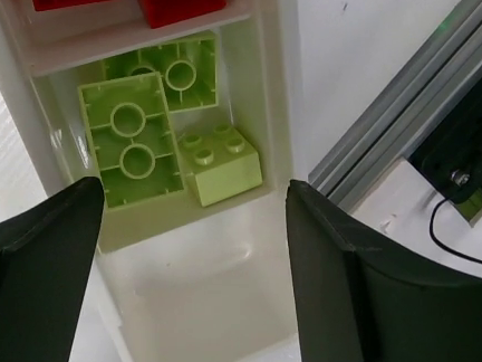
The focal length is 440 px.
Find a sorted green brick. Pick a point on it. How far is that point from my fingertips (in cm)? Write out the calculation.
Where the fingertips would meet: at (186, 189), depth ~ 14.9 cm
Sorted green brick: at (131, 139), depth ~ 17.2 cm
Forward = object depth - fingertip depth = 17.2 - 14.9 = 2.3 cm
Right of the fingertips ~ -2.3 cm
Down from the fingertips ~ -1.7 cm
Distance = sqrt(forward**2 + right**2 + down**2) = sqrt(2.3**2 + (-2.3)**2 + (-1.7)**2) = 3.7 cm
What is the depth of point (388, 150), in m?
0.279
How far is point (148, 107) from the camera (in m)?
0.174
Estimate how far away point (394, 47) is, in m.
0.245
